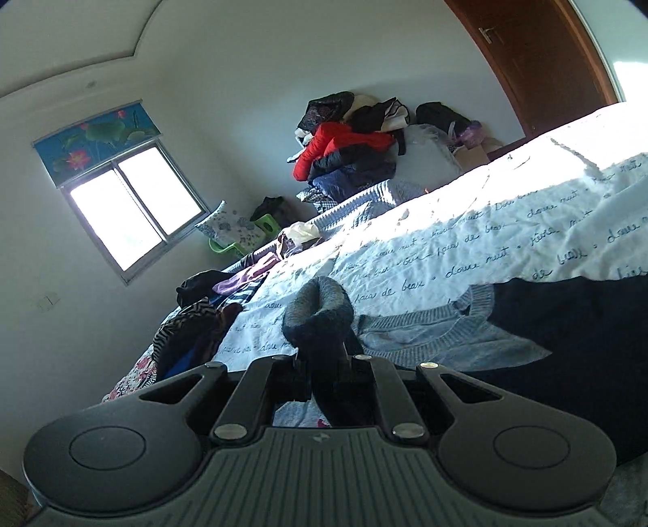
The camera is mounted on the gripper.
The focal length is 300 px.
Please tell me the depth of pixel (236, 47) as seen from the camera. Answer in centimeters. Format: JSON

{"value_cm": 218.1}

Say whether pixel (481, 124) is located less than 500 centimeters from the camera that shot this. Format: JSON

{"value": true}

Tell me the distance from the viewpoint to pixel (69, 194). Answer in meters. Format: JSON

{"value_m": 1.703}

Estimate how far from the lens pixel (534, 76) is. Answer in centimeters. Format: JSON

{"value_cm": 149.6}

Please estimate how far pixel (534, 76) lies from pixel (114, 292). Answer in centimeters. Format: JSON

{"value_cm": 354.7}

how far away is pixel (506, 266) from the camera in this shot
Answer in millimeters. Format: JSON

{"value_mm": 314}

